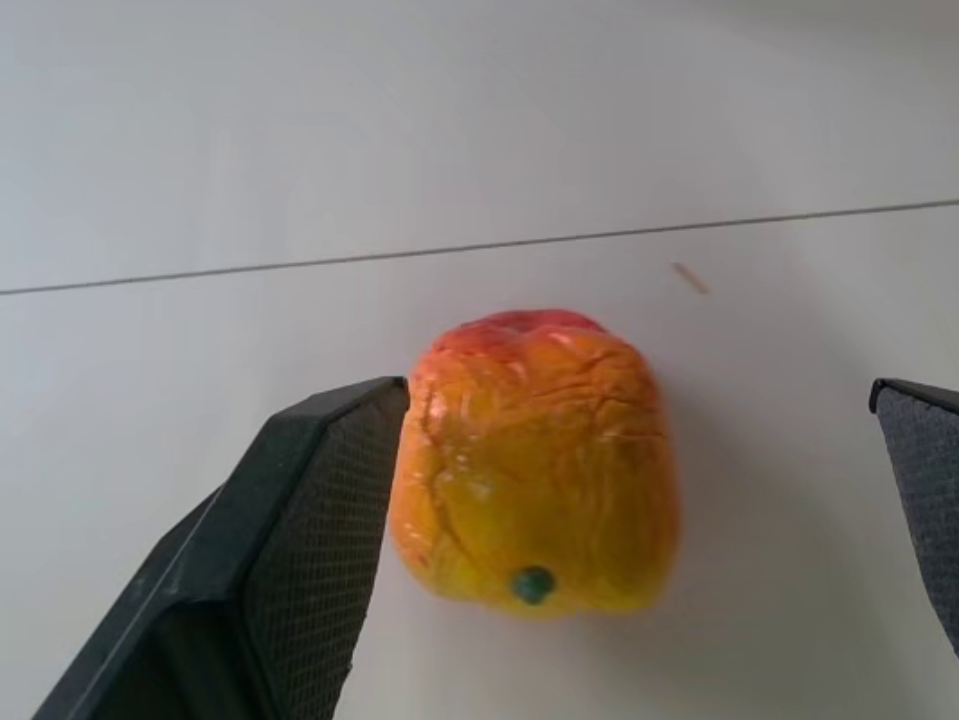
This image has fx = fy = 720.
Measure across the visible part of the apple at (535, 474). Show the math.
Real size ≈ 5.6 cm
Endpoints: (535, 310), (535, 616)
Size in pixels = 616 − 310 = 306 px
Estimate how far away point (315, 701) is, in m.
0.070
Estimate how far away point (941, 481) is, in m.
0.085
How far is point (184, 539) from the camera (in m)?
0.063
